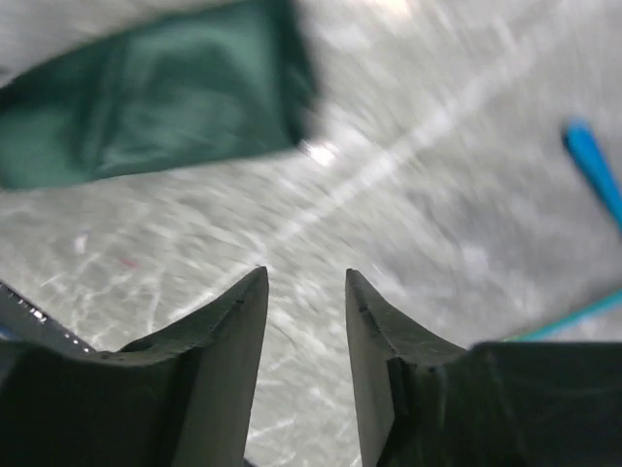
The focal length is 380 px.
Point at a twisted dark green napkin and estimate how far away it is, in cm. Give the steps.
Pixel: (208, 85)
Endpoints: (135, 28), (164, 168)
Apparent span = √((164 - 135)² + (168 - 28)²) = 143 px
Physical span ≈ 8.1 cm
Depth = focal length × physical span / apparent span = 380 × 8.1 / 143 = 21.5 cm
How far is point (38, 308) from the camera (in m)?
0.382
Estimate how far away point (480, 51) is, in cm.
17.3
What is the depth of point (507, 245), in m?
0.202
